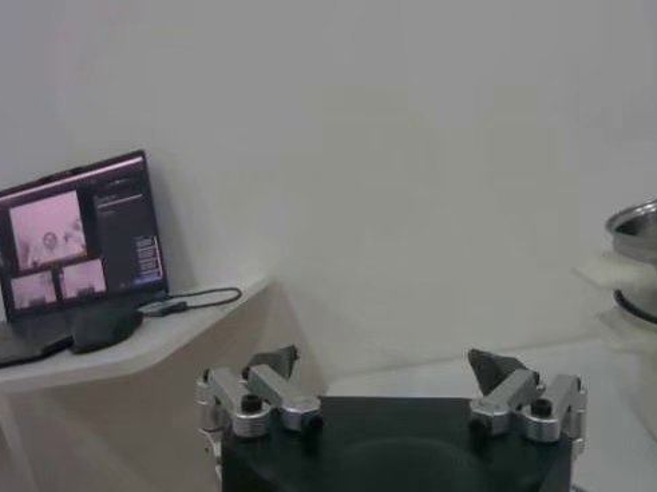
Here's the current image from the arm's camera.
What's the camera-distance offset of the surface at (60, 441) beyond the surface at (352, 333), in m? 0.21 metres.
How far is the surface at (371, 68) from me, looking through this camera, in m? 0.68 metres.
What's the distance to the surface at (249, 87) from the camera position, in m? 0.74 metres.
